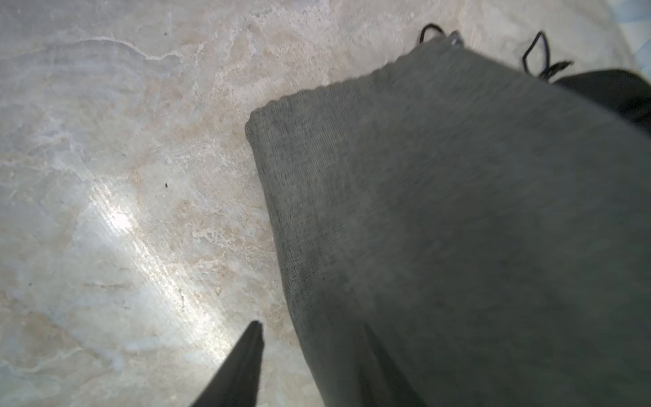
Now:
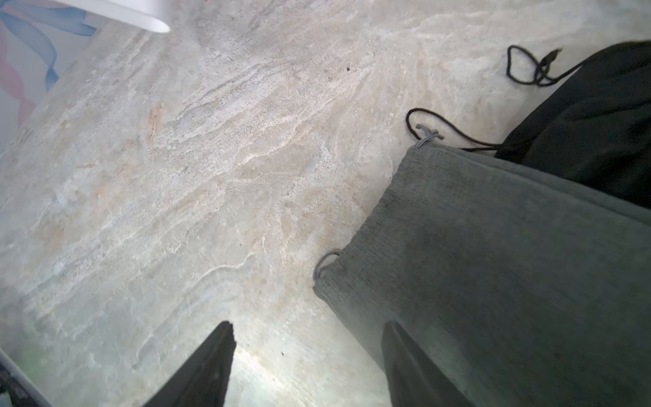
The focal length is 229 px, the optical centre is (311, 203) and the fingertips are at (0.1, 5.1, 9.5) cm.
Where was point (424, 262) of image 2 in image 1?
[381, 152]
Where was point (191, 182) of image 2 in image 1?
out of view
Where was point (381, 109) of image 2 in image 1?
[405, 2]
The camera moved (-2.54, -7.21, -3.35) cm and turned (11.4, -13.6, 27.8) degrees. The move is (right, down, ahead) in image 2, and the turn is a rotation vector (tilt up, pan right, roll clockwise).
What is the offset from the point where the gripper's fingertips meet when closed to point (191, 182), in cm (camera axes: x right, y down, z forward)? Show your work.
In image 1: out of view, so can't triangulate
Estimated depth: about 28.1 cm
Right of the camera: about -14.7 cm
Down from the camera: about -2.4 cm
From the fingertips = (right, down, depth) - fingertips = (-14.7, -2.4, 28.1) - (0.1, 5.1, 9.5) = (-14.8, -7.5, 18.6) cm
Between the fingers? no
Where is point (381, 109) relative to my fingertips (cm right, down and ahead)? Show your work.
In image 1: (405, 2)
Lens distortion: small
With the camera's turn undone = (405, 2) rotated by (-11.4, 13.6, -27.8) degrees = (361, 30)
Shift in y = 30 - 109 = -79 px
Pixels from centre = 30 - 203 = -173 px
Depth = (focal length * move down - pixels from centre * move ahead) / shift = (229 * (-7.21) - (-173) * (-3.35)) / (-79) = (-1651.09 - 579.55) / (-79) = -2230.64 / (-79) = 28.2 cm
Right of the camera: about 8.7 cm
Down from the camera: about -10.8 cm
From the fingertips = (right, down, depth) - fingertips = (8.7, -10.8, 28.2) - (0.1, 5.1, 9.5) = (8.6, -15.9, 18.7) cm
Between the fingers? no
